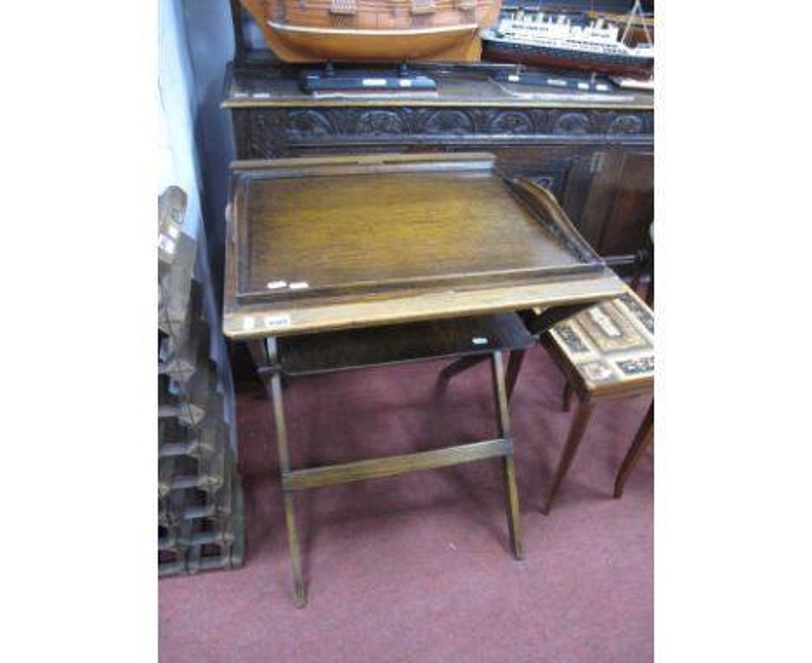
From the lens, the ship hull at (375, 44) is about 154.1 cm away.
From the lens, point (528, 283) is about 114.9 cm away.
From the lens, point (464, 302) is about 109.6 cm away.
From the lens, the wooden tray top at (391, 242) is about 123.7 cm away.
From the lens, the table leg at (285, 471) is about 134.8 cm away.
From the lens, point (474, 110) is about 171.9 cm away.
